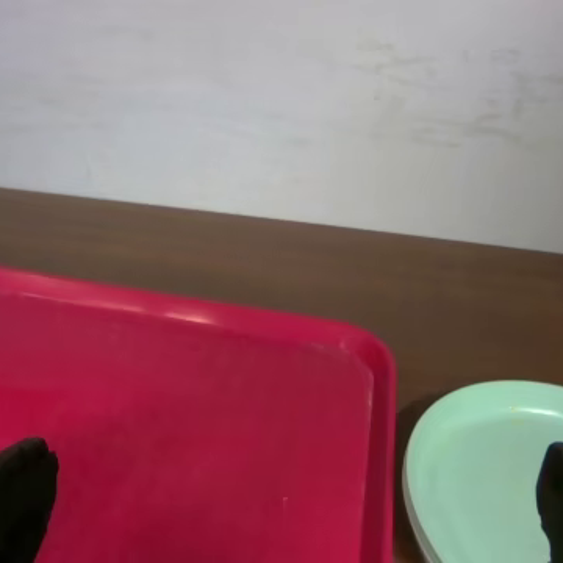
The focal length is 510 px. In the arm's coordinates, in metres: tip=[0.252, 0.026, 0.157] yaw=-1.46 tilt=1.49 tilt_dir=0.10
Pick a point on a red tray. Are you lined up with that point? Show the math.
Red tray: at (210, 407)
Spot straight below the gripper: below the picture
Gap right in the picture ≈ -0.047 m
Gap up in the picture ≈ 0.191 m
Picture right, in the arm's axes = (cos(yaw), sin(yaw)) = (cos(-1.46), sin(-1.46)) = (0.111, -0.994)
Picture up, in the arm's axes = (-sin(yaw), cos(yaw)) = (0.994, 0.111)
Move = gap right · picture right + gap up · picture up = -0.047 · (0.111, -0.994) + 0.191 · (0.994, 0.111) = (0.185, 0.068) m
Goal = tip + move = (0.252, 0.026) + (0.185, 0.068) = (0.437, 0.094) m
Length of the move = √(0.185² + 0.068²) = 0.197 m
Lined up (within 0.02 m)? 0.197 ≥ 0.02, so no
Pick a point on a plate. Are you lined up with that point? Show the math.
Plate: at (488, 429)
Spot straight below the gripper: below the picture
Gap right in the picture ≈ 0.137 m
Gap up in the picture ≈ 0.177 m
Picture right, in the arm's axes = (cos(yaw), sin(yaw)) = (cos(-1.46), sin(-1.46)) = (0.111, -0.994)
Picture up, in the arm's axes = (-sin(yaw), cos(yaw)) = (0.994, 0.111)
Move = gap right · picture right + gap up · picture up = 0.137 · (0.111, -0.994) + 0.177 · (0.994, 0.111) = (0.191, -0.117) m
Goal = tip + move = (0.252, 0.026) + (0.191, -0.117) = (0.443, -0.091) m
Length of the move = √(0.191² + (-0.117)²) = 0.224 m
Lined up (within 0.02 m)? 0.224 ≥ 0.02, so no
